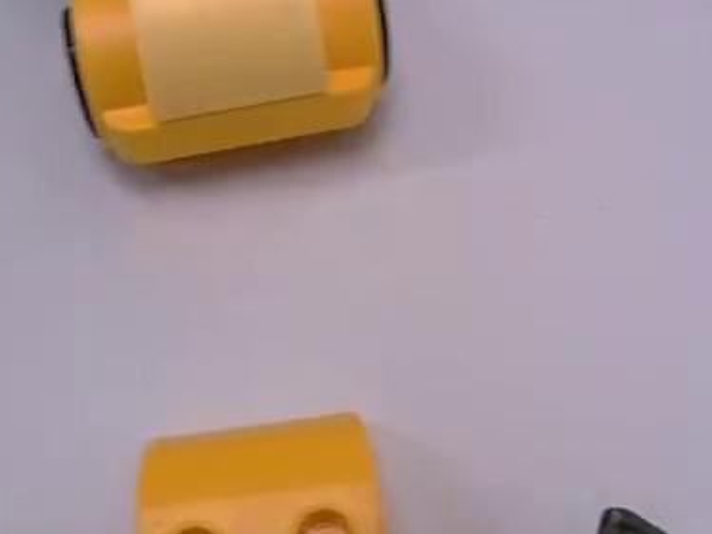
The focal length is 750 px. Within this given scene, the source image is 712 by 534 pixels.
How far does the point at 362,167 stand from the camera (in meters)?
0.153

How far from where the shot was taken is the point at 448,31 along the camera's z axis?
0.176 metres

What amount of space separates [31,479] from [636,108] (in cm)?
13.8

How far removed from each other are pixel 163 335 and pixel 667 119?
111 mm

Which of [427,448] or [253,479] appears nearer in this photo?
[253,479]

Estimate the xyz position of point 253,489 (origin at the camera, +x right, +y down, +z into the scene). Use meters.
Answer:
(-0.013, 0.029, 0.096)

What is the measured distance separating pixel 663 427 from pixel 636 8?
0.340ft

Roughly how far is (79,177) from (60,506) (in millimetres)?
68

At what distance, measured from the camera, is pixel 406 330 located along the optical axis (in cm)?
13.3

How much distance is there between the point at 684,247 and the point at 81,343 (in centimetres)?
11.1

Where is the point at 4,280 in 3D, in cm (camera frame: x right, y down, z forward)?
(-6.7, 0.3, 13.7)

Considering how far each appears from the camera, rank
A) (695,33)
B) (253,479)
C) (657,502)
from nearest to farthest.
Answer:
(253,479)
(657,502)
(695,33)

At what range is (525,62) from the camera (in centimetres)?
17.0

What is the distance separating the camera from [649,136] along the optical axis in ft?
0.521

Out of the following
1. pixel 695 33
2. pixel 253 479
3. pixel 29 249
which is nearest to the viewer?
pixel 253 479

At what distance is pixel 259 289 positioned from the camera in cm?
13.7

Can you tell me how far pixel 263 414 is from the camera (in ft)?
0.407

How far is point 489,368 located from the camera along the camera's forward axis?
0.425 ft

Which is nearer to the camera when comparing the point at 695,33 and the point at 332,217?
the point at 332,217

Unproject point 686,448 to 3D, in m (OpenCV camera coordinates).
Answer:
(0.052, 0.029, 0.122)

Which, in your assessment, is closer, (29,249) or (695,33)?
(29,249)

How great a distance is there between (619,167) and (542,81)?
0.027 meters

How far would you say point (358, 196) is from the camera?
0.149 meters
